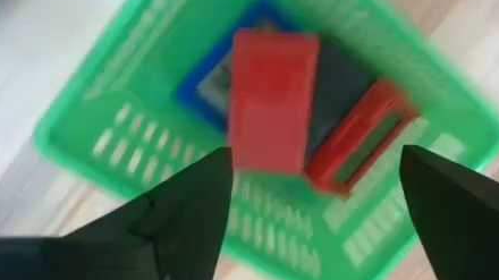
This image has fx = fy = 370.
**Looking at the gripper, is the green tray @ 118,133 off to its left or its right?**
left

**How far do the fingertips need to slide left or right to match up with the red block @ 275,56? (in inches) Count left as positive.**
0.6

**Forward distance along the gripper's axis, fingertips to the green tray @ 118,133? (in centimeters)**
3.9

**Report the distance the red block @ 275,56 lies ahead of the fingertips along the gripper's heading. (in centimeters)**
5.9

